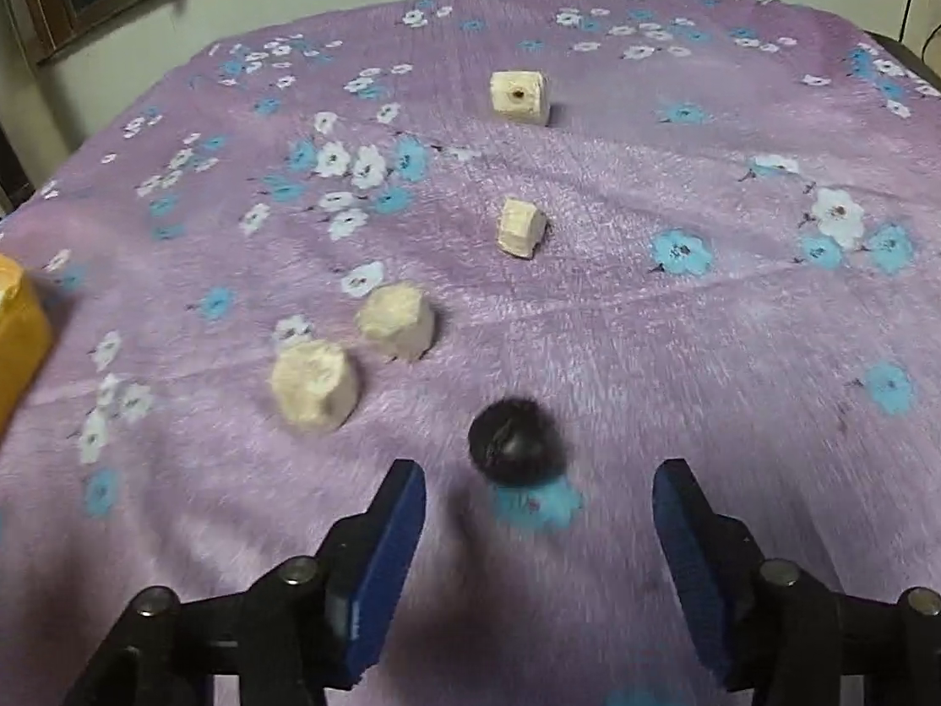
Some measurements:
Prompt: Which direction, right or left, gets the purple flowered cloth seen at <793, 278> over to the wrinkly black ball-shaped fruit seen at <516, 446>?
Response: left

Prompt: Moving the wrinkly black ball-shaped fruit seen at <516, 446> toward the purple flowered cloth seen at <793, 278>: up or down, as seen in the picture?
Response: up

Prompt: Is the wrinkly black ball-shaped fruit seen at <516, 446> skinnier than 1 centimetre? (yes/no)
Response: no

